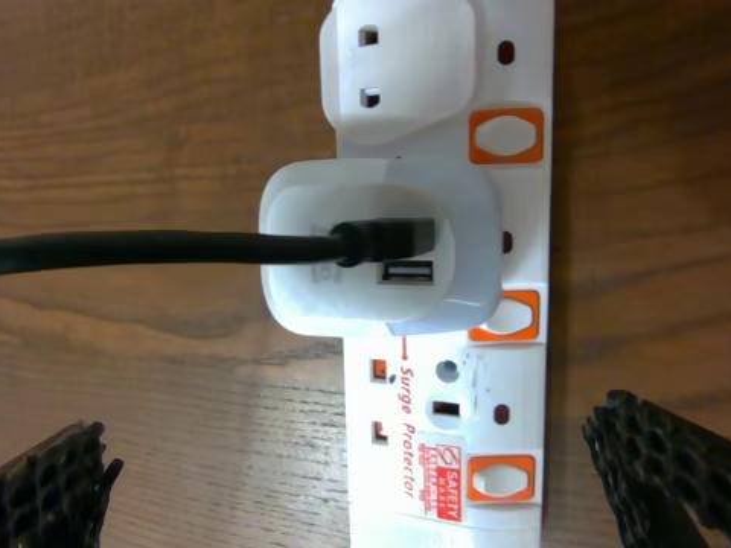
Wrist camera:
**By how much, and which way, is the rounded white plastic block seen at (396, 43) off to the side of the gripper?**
right 2.0 centimeters

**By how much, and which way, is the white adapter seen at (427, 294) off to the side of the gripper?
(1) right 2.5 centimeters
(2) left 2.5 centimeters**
1

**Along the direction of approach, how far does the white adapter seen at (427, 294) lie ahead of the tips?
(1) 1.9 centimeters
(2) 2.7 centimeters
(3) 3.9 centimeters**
3

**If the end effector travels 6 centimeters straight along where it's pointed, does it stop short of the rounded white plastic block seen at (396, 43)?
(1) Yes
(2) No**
1

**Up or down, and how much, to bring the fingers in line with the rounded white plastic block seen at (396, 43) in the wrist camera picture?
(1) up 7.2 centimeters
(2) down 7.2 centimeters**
1

